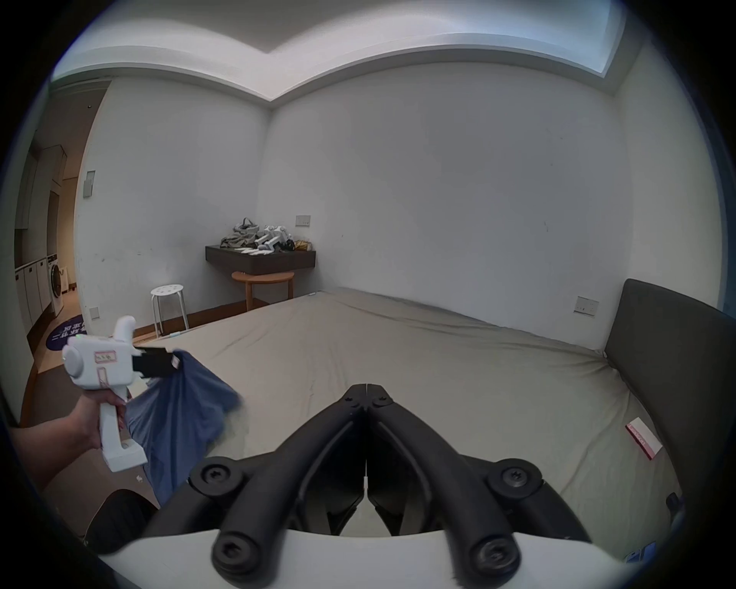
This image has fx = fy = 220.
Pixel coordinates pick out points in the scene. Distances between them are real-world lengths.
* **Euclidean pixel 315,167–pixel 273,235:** 0.7 m.
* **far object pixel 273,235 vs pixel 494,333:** Pixel 273,235.
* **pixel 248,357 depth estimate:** 0.7 m.
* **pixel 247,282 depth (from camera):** 1.2 m.
